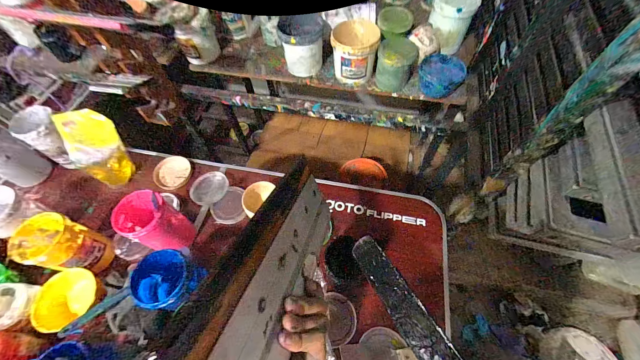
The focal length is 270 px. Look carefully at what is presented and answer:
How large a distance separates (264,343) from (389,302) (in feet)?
1.365

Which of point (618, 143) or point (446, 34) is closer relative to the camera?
point (618, 143)

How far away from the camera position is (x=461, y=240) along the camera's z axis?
1.142 m

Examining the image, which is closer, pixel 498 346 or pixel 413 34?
pixel 413 34

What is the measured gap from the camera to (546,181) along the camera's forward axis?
40.0 centimetres

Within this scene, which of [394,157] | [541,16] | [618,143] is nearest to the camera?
[618,143]

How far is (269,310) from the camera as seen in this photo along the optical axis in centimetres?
23.0

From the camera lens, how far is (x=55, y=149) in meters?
0.688

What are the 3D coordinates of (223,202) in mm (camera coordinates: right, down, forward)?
(-242, 57, 679)

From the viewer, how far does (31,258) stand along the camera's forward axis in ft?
1.671

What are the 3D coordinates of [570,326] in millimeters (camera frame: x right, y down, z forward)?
(995, 581, 1075)

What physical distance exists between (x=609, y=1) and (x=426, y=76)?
34.8cm

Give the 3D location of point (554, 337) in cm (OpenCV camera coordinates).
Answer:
(90.4, 60.6, 104.3)

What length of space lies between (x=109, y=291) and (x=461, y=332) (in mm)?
1122

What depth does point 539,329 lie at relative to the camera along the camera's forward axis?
3.415 ft

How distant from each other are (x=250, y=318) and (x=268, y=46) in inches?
33.10

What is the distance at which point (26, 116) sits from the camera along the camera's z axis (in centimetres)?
65.1

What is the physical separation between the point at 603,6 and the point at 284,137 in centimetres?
127.5

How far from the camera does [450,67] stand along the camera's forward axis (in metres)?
0.684

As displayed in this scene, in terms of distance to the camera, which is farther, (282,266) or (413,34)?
(413,34)

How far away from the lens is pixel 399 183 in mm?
1420

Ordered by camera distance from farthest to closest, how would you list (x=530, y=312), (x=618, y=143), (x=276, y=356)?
(x=530, y=312)
(x=618, y=143)
(x=276, y=356)

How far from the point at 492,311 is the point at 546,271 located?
26.9 cm
